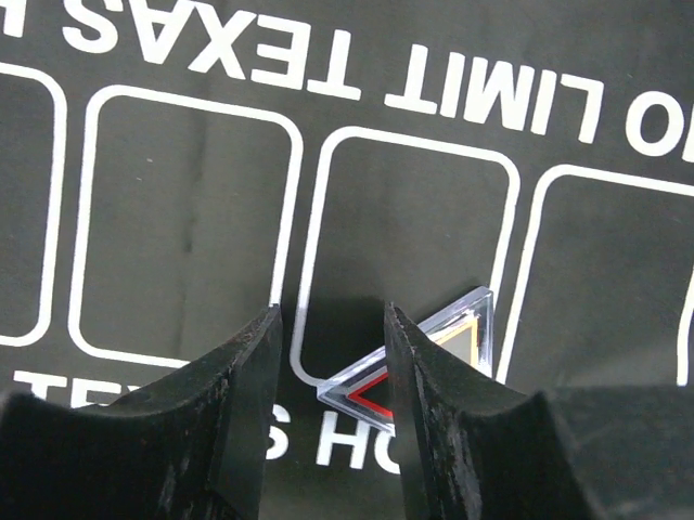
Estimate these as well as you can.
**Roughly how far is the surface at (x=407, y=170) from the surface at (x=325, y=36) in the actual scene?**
~54 mm

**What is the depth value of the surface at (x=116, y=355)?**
~152 mm

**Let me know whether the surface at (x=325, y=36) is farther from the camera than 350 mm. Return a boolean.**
false

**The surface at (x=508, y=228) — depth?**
~156 mm

